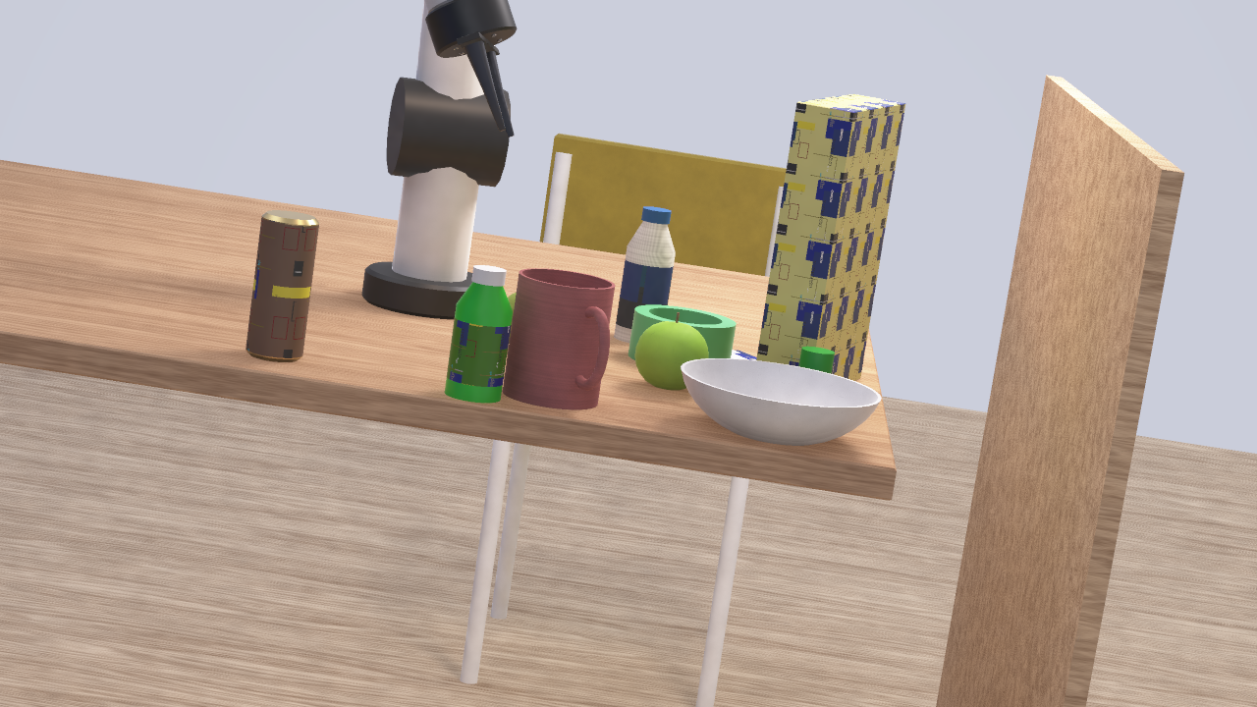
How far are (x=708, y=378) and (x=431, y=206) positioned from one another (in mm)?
431

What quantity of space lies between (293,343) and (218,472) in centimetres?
297.3

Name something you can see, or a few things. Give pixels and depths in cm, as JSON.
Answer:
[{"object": "can", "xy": [282, 286], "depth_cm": 247.5}, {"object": "box", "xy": [831, 230], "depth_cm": 261.5}]

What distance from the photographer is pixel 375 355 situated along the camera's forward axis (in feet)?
8.482

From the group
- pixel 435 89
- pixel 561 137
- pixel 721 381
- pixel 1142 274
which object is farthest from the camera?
pixel 561 137

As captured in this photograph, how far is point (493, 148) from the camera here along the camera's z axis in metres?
2.807

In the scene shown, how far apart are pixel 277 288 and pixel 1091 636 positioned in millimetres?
803

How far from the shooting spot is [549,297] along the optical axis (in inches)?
96.56

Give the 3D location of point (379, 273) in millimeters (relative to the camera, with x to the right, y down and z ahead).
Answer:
(-260, -84, 2832)

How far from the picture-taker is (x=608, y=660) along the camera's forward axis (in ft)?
14.972

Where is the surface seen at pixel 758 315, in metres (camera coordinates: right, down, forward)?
(0.150, -0.044, 3.128)

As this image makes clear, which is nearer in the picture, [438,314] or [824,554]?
[438,314]

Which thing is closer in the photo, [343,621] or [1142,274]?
[1142,274]

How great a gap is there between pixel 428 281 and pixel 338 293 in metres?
0.113

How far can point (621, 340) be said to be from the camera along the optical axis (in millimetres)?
2847

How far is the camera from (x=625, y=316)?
284.2cm

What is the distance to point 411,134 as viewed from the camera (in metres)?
2.783

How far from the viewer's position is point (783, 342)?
264.6 centimetres
